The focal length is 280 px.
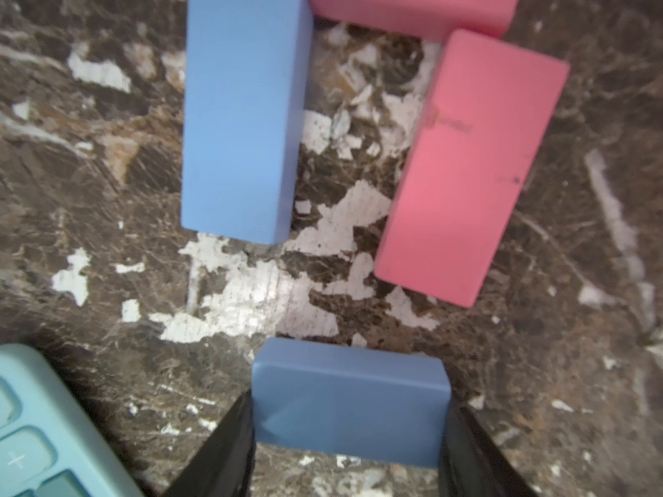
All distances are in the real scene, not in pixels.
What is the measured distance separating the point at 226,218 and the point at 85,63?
0.225ft

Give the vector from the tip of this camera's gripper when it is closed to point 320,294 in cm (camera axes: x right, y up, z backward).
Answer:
(-0.9, 3.6, -0.2)

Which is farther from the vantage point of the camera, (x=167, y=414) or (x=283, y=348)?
(x=167, y=414)

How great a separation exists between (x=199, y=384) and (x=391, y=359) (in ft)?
0.25

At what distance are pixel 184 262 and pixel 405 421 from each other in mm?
89

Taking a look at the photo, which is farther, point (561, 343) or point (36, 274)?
point (36, 274)

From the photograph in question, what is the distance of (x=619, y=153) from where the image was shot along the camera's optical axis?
3.02 inches

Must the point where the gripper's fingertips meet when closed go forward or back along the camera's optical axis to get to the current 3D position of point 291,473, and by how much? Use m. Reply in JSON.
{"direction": "forward", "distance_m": 0.021}

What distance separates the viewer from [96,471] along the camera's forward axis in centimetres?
11.5

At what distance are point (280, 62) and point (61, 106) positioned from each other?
0.265 ft

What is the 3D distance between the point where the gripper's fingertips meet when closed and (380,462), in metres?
0.04

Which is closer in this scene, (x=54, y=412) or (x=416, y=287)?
(x=416, y=287)

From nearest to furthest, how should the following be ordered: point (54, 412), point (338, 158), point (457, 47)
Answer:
point (457, 47) → point (338, 158) → point (54, 412)

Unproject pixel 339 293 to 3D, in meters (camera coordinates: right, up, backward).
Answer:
(0.003, -0.014, -0.096)

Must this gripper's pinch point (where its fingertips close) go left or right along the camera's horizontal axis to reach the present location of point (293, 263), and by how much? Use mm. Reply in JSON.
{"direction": "left", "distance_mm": 18}

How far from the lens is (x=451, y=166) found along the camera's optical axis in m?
0.07

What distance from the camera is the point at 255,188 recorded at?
0.253 ft

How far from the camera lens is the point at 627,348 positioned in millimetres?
88

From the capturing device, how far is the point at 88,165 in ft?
0.33

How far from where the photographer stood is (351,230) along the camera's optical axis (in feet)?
0.30

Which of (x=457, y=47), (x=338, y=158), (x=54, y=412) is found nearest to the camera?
(x=457, y=47)

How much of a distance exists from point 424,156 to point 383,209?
0.02 metres

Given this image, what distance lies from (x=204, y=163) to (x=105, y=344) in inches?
3.44

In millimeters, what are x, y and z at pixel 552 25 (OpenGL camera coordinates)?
(60, 57, -73)

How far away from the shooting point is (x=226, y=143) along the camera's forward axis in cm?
7.6

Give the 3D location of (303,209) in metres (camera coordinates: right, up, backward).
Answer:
(-0.009, 0.012, -0.092)

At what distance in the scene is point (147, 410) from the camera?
11.9 cm
